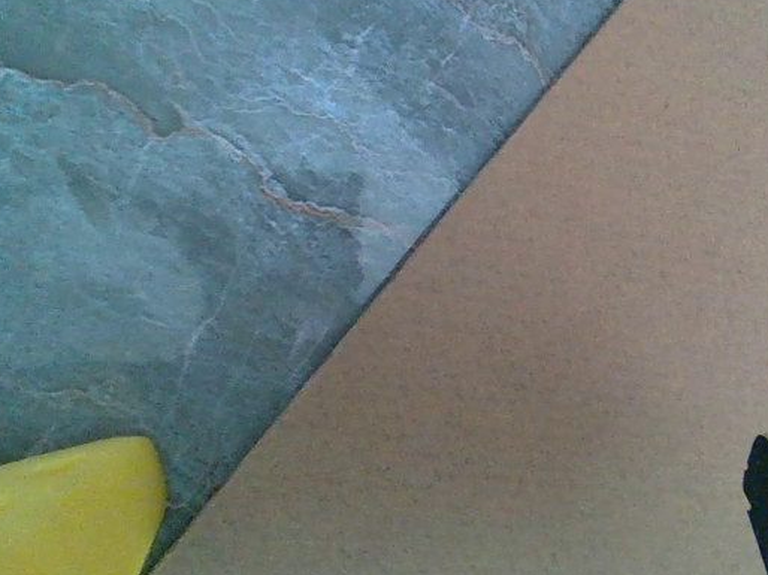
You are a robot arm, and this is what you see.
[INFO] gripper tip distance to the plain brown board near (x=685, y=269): 6.5 cm
